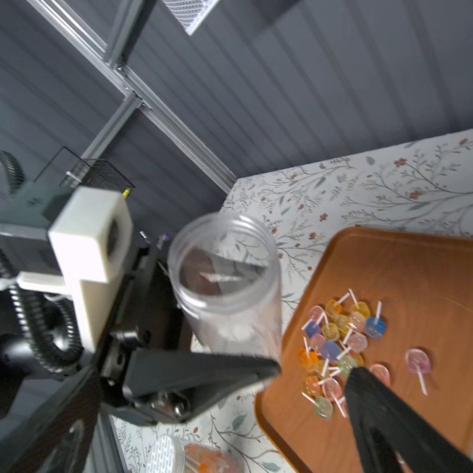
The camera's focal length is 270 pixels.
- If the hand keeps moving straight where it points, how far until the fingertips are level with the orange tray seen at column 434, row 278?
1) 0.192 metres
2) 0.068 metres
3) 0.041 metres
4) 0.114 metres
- 1
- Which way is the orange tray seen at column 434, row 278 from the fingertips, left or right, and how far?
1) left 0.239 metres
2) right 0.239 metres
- 2
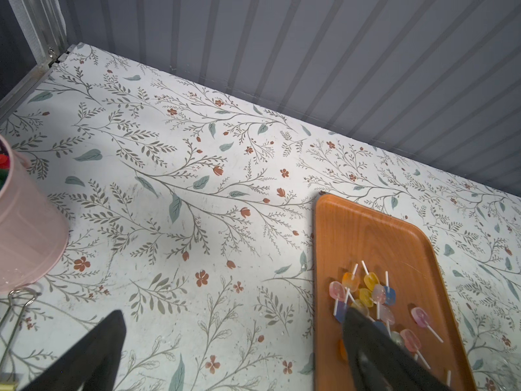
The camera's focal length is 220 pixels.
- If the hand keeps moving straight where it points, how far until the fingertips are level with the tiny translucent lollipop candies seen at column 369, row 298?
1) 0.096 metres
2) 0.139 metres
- 2
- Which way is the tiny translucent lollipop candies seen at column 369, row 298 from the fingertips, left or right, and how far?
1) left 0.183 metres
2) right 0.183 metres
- 2
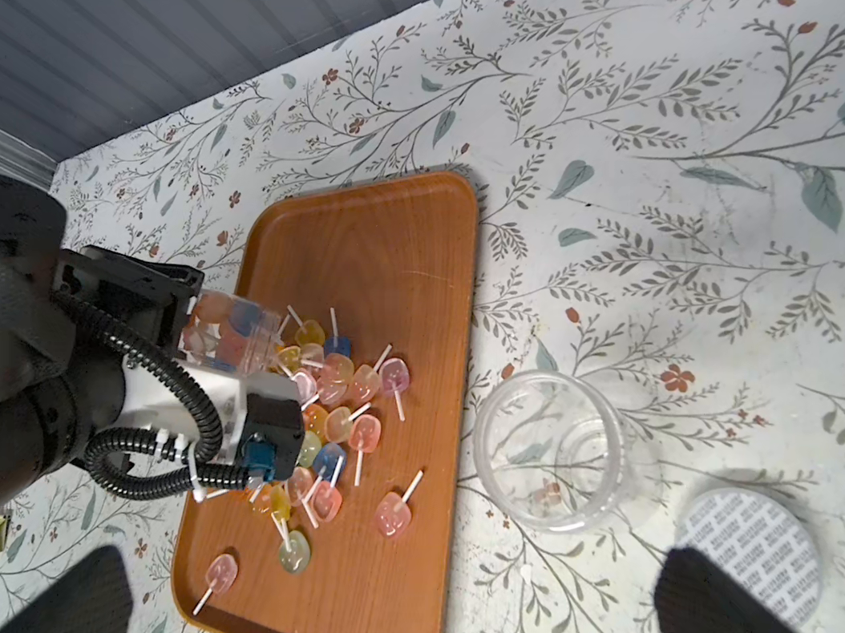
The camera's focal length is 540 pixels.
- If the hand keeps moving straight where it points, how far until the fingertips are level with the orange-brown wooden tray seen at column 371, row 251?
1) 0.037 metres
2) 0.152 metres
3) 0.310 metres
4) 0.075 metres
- 3
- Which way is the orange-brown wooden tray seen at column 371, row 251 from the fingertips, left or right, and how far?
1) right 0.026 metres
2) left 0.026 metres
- 2
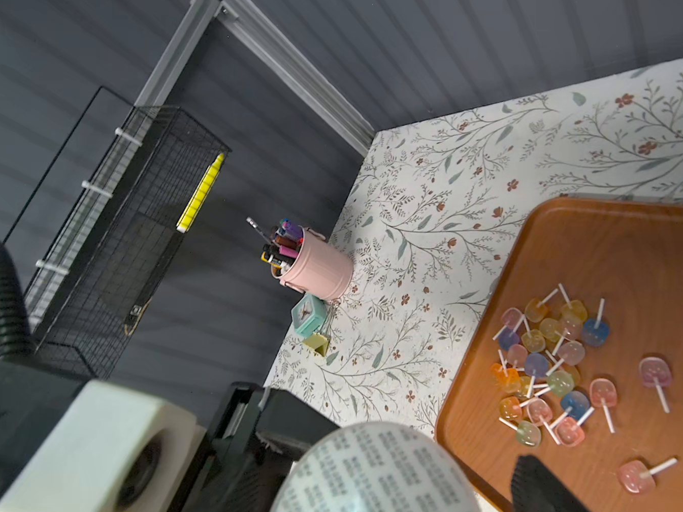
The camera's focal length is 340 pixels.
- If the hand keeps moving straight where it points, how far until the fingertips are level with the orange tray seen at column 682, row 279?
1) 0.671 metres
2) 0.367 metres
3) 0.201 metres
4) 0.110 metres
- 3
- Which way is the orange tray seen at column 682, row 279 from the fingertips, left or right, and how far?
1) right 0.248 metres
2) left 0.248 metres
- 1
